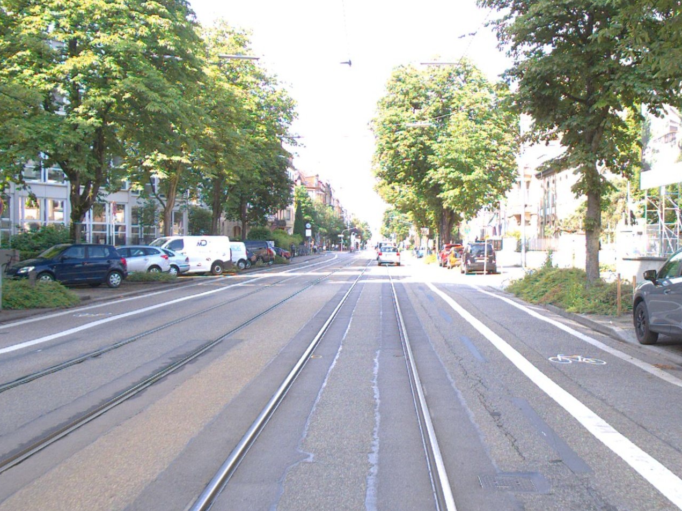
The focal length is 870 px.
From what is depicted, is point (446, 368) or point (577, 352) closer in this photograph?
point (446, 368)

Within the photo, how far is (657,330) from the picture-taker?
13.7 m

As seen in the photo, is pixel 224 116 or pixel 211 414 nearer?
pixel 211 414

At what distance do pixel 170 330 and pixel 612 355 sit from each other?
853 cm

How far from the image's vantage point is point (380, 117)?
6955cm

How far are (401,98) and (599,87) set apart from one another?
4929 cm

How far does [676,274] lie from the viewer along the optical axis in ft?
43.3

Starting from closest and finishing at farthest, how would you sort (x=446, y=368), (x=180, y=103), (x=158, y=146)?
(x=446, y=368) → (x=180, y=103) → (x=158, y=146)

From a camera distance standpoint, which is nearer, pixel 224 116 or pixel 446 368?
pixel 446 368

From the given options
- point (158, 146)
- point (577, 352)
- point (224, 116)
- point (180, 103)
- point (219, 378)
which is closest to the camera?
point (219, 378)

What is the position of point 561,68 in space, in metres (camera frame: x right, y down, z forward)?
(5.50, -4.46, 21.27)

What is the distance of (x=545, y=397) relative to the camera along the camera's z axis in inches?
366

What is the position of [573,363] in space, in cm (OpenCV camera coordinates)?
(330, 147, 1211)

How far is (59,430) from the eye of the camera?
7.77 m

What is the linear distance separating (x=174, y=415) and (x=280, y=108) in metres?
51.3

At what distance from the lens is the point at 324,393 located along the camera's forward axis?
939 centimetres

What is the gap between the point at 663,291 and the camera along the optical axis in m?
13.5

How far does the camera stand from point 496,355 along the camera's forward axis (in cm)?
1290

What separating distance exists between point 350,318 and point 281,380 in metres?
9.03

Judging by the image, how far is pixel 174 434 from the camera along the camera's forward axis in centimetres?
745

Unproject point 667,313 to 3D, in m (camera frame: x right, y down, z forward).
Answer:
(5.14, 0.88, 13.31)

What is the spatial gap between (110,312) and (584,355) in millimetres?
13287

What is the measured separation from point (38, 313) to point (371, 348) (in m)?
11.2
